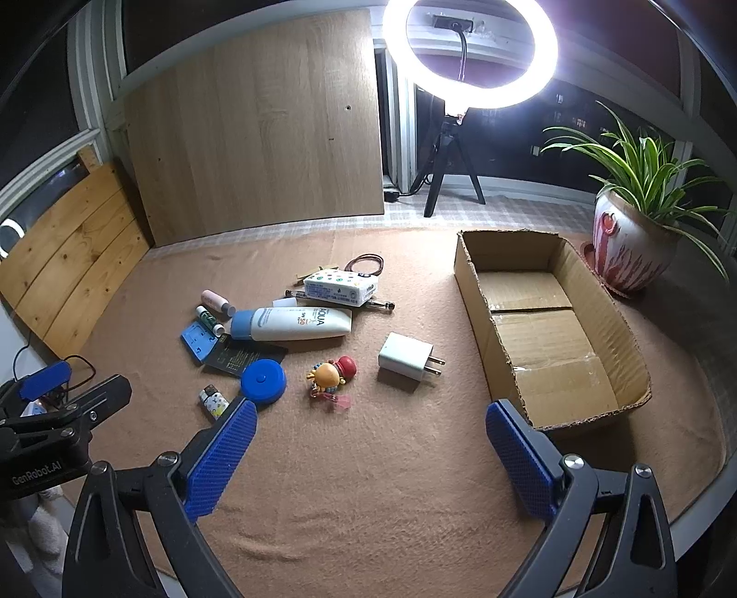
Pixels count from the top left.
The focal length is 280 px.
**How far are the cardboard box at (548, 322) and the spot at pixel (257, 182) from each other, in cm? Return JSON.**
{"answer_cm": 53.4}

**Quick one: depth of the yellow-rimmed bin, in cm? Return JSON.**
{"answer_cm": null}

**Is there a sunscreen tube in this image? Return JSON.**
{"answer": true}

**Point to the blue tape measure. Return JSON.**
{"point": [263, 381]}

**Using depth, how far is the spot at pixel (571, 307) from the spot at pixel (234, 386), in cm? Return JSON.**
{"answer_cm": 43.4}

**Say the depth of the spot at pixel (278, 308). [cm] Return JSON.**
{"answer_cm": 32.7}

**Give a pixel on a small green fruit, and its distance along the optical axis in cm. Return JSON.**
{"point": null, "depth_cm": null}

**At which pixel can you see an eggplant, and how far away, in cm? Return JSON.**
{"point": null, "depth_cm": null}

